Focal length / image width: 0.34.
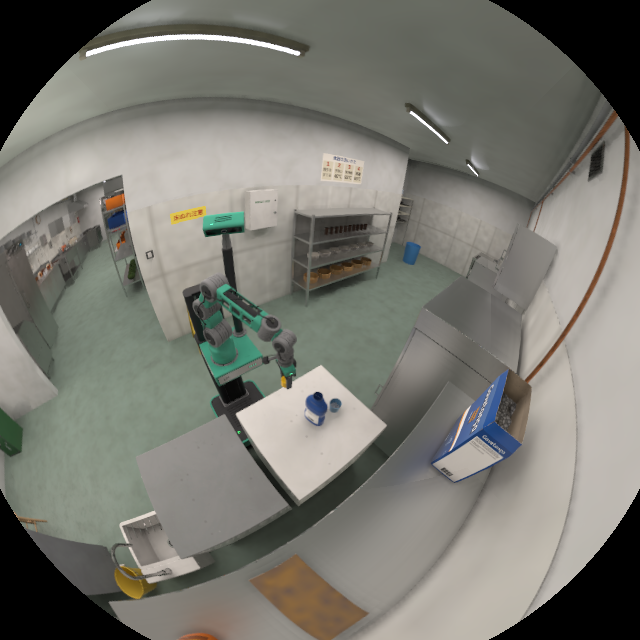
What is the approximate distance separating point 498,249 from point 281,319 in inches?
218.65

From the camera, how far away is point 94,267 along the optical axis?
158.56 inches

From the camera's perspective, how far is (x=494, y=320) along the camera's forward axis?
0.877m

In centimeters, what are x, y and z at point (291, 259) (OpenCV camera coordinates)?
(-41.6, -88.3, 308.3)

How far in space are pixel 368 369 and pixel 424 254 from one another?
5.067 meters

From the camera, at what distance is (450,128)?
145.1 cm

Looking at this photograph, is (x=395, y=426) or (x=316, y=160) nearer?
(x=395, y=426)

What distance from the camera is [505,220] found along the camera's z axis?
11.928 feet

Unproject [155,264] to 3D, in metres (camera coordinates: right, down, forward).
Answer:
(-1.765, -0.596, 1.824)

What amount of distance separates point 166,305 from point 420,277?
4.875 meters

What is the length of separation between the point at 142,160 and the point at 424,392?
288.5cm

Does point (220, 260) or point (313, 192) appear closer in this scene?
point (220, 260)

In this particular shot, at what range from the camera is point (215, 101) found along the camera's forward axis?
3.916 feet

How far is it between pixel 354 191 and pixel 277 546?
4.440 metres

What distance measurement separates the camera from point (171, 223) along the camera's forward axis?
1.726 metres

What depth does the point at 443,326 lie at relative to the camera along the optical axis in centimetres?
83.2

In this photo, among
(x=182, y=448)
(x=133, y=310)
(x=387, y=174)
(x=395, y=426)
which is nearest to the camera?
(x=182, y=448)

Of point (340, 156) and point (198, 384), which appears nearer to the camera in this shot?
point (198, 384)

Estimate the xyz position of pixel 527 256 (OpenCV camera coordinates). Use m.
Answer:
(1.331, -0.407, 0.904)

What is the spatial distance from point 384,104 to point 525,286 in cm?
211.4

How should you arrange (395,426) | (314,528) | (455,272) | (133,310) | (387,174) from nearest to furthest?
(314,528)
(395,426)
(133,310)
(387,174)
(455,272)

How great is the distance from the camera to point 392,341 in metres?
2.830

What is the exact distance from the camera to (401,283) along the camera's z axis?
13.824ft
